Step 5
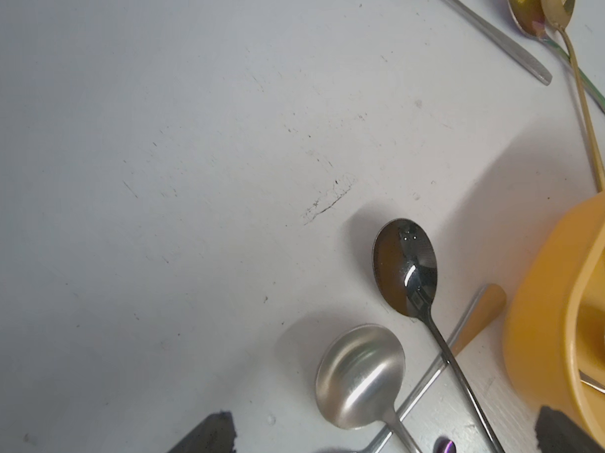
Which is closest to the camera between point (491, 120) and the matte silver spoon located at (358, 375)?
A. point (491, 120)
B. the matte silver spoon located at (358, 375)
B
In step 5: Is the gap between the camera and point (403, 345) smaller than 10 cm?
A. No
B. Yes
A
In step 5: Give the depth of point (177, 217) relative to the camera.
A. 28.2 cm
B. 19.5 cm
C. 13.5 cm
B
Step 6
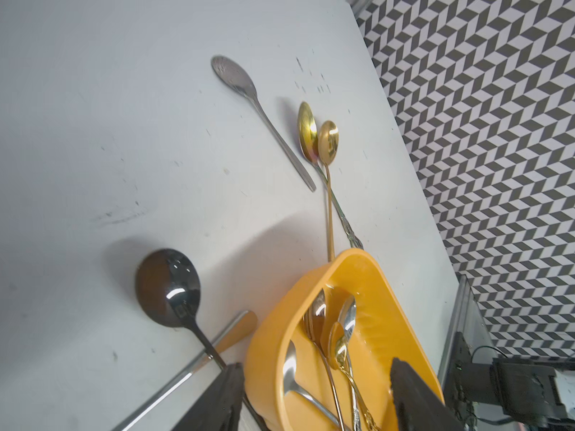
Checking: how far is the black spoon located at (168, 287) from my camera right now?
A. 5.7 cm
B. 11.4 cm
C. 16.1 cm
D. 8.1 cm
C
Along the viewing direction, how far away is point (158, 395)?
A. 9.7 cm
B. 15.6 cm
B
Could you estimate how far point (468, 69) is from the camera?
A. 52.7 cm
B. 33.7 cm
A
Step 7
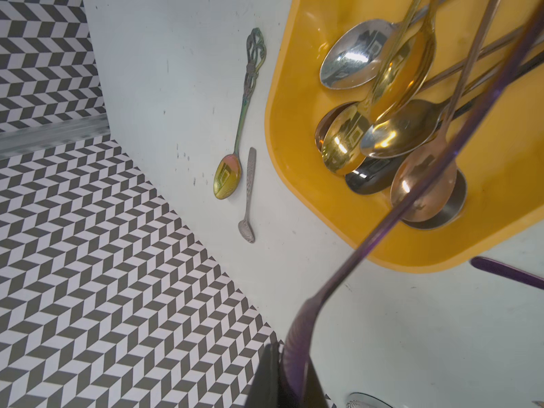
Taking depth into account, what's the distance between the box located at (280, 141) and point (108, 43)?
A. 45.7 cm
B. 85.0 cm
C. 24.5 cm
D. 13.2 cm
A
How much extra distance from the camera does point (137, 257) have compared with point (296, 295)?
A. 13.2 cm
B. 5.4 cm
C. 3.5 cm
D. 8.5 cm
D
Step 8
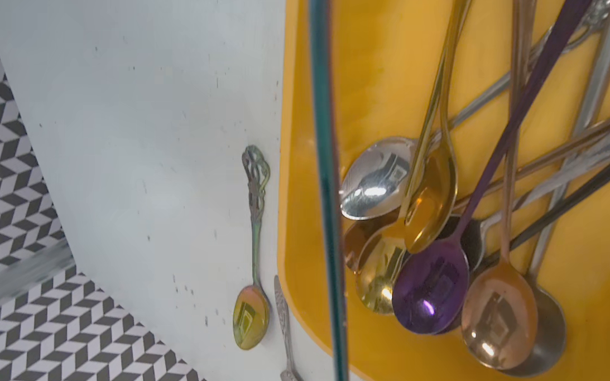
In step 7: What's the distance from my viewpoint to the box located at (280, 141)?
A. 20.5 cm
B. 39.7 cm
A
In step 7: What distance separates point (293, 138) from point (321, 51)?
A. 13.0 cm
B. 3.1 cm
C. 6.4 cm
C
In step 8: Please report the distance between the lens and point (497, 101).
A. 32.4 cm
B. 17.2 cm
B
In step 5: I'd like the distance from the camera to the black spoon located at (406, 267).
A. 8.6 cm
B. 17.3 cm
B
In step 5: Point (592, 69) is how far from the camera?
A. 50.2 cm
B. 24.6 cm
B
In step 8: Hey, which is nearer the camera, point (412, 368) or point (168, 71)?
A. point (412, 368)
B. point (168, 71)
A
